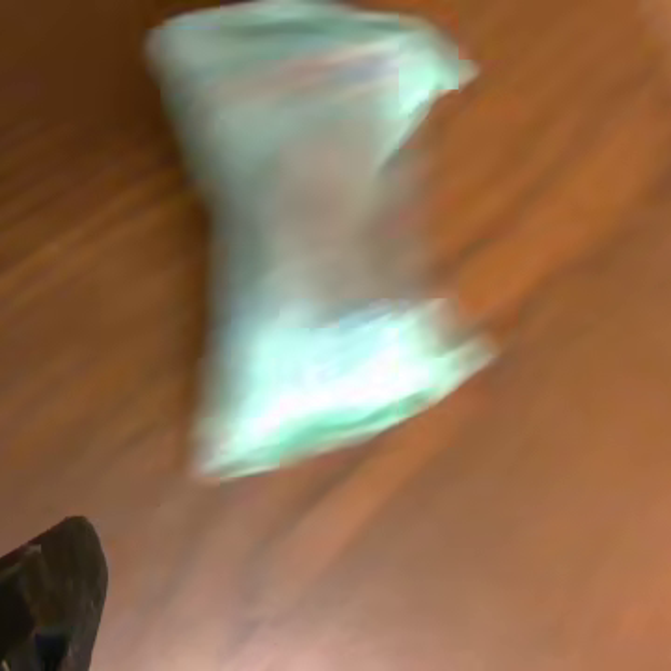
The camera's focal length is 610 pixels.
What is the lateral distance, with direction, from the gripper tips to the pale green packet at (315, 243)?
Left: 1.0 inches

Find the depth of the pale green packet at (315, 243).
7.4 inches

